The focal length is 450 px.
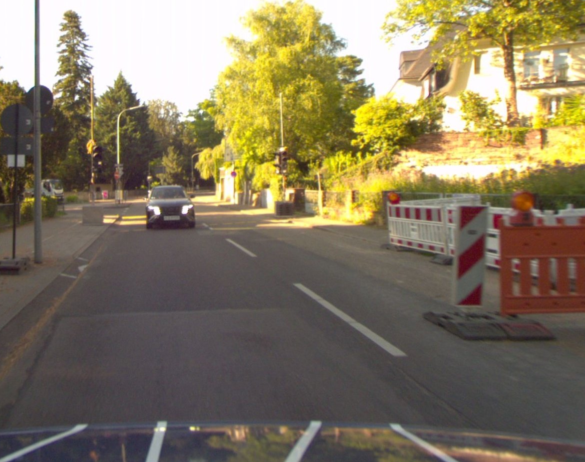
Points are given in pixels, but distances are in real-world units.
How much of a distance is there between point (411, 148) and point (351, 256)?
17911 millimetres

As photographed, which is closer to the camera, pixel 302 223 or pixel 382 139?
pixel 302 223

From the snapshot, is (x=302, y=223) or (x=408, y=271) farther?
(x=302, y=223)

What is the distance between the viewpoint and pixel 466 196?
530 inches

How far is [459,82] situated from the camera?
33587 mm

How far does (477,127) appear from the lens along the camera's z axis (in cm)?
2885

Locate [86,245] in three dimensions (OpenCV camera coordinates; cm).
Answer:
(-568, 48, 1164)

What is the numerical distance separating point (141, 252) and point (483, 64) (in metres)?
29.3

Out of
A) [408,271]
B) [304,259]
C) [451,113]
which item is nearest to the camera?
[408,271]

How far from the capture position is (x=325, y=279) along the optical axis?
29.3 feet

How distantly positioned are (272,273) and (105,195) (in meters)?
55.6

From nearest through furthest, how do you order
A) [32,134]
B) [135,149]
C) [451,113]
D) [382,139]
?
[32,134] → [382,139] → [451,113] → [135,149]

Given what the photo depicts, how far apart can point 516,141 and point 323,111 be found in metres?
10.8

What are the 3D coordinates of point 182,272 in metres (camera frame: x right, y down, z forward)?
(-2.27, 0.86, 9.10)

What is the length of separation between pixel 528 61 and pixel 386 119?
467 inches

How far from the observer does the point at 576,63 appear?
3325cm

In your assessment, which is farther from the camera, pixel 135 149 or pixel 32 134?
pixel 135 149

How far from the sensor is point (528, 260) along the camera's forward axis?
542cm

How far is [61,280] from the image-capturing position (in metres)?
7.39

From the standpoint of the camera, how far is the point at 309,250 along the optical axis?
41.9ft

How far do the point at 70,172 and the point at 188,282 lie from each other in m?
60.7

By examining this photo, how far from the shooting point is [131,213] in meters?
27.9

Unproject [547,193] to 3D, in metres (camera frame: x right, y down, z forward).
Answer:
(5.26, -0.89, 11.96)
